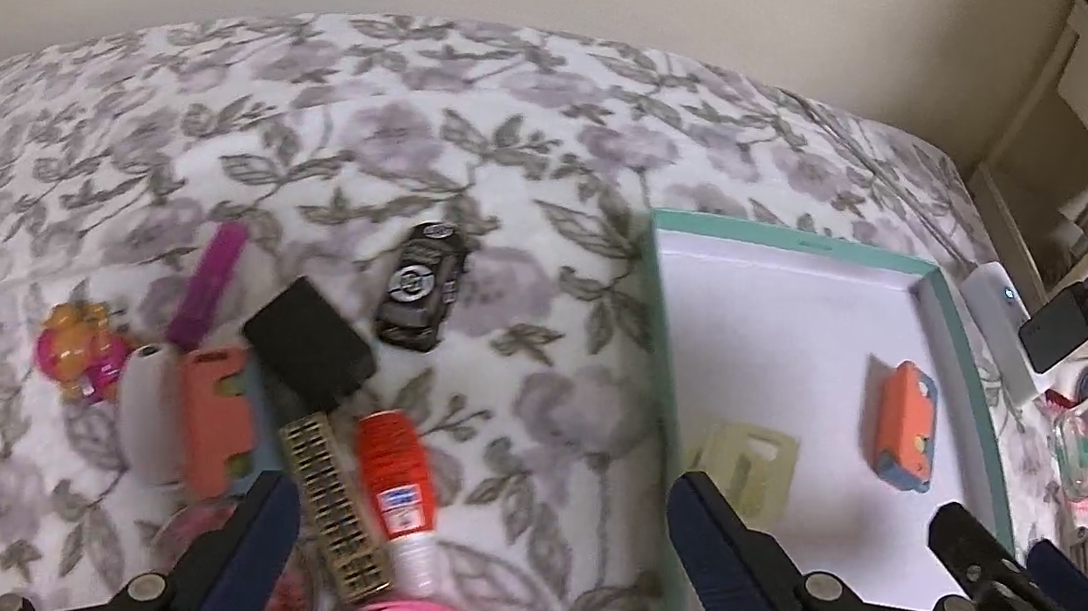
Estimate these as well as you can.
Query: If the image were rotated by four quarter turns, would the comb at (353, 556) sit on the left or right?
Result: left
Query: To push the comb out of the shot without it ever being centred, should the camera turn left or right?
Result: right
